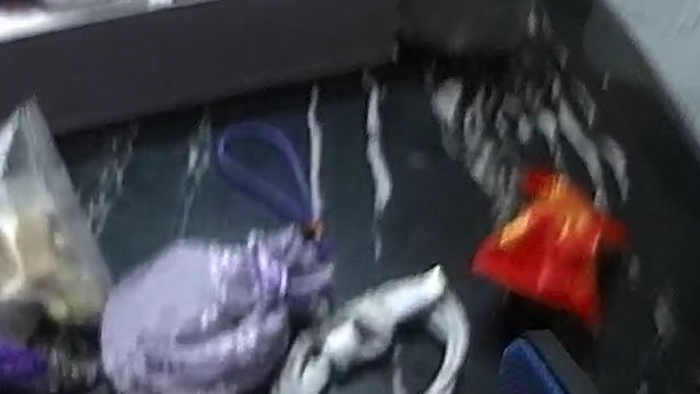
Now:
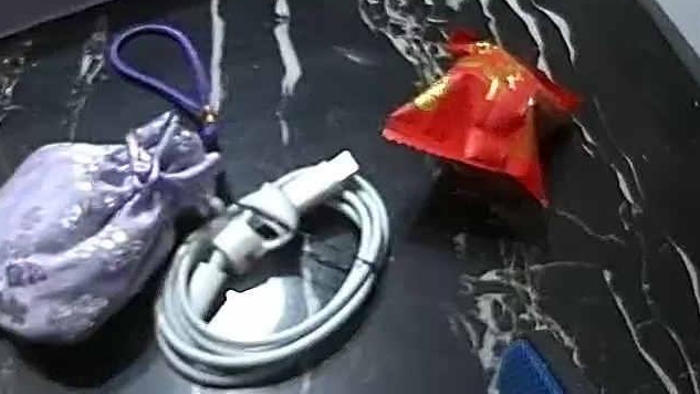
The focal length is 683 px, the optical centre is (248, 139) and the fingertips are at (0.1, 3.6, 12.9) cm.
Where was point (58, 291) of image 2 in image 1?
[194, 381]
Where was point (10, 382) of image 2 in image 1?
out of view
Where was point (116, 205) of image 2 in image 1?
[247, 308]
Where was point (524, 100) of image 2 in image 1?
[590, 242]
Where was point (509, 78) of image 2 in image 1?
[577, 219]
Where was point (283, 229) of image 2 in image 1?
[381, 336]
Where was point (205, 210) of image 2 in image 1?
[315, 314]
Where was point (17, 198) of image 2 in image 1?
[153, 291]
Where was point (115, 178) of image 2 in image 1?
[247, 284]
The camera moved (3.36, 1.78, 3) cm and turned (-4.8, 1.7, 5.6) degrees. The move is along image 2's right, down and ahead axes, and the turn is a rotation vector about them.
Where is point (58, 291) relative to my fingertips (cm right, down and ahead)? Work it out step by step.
Same point in image 1: (194, 381)
Lens distortion: small
Corrected for the turn = (194, 381) rotated by (4.8, -1.7, -5.6) degrees = (196, 324)
Disparity in x = 196 − 58 = 138 px
Pixels from centre = 196 − 248 = -52 px
Depth = (focal length × move right − pixels from centre × move ahead) ÷ disparity = (683 × 3.36 − (-52) × 3) ÷ 138 = (2294.88 − (-156)) ÷ 138 = 2450.88 ÷ 138 = 17.8 cm
Right of the camera ≈ -5.2 cm
Down from the camera ≈ 4.1 cm
Offset = (right, down, depth) − fingertips = (-5.2, 4.1, 17.8) − (0.1, 3.6, 12.9) = (-5.3, 0.5, 4.9) cm
Between the fingers? no
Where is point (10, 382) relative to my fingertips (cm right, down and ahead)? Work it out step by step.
Same point in image 1: out of view, so can't triangulate
Estimated depth ≈ 17.8 cm
Right of the camera ≈ -6.8 cm
Down from the camera ≈ 6.9 cm
Offset = (right, down, depth) − fingertips = (-6.8, 6.9, 17.8) − (0.1, 3.6, 12.9) = (-6.9, 3.3, 4.9) cm
Between the fingers? no
